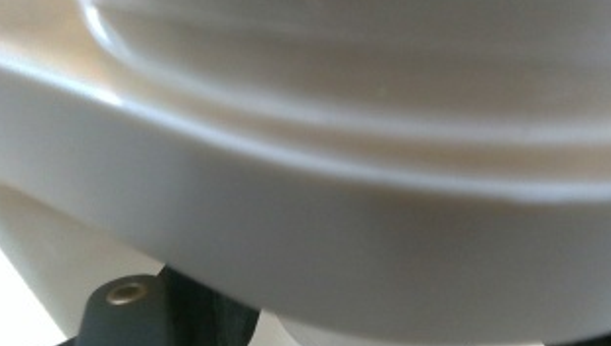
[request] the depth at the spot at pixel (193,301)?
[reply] Looks like 74 mm.
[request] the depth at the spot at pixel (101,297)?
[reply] Looks like 67 mm.
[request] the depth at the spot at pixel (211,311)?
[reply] Looks like 74 mm.
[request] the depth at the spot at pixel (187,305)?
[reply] Looks like 74 mm.
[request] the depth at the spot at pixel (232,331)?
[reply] Looks like 76 mm.
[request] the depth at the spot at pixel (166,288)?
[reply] Looks like 70 mm.
